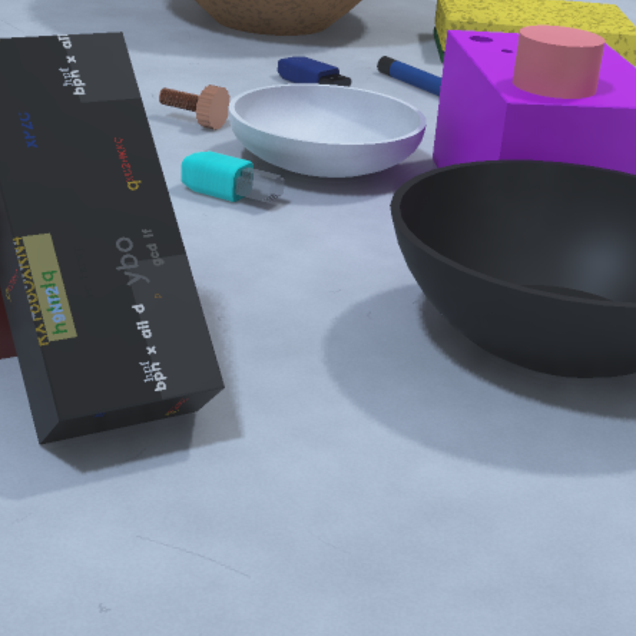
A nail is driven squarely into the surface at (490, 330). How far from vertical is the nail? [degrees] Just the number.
56
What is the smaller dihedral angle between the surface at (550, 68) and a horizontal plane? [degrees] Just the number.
90
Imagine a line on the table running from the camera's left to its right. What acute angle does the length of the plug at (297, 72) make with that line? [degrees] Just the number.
44
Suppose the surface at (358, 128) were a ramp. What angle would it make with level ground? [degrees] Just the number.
35
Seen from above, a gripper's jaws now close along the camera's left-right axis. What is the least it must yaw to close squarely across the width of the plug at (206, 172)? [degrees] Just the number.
64
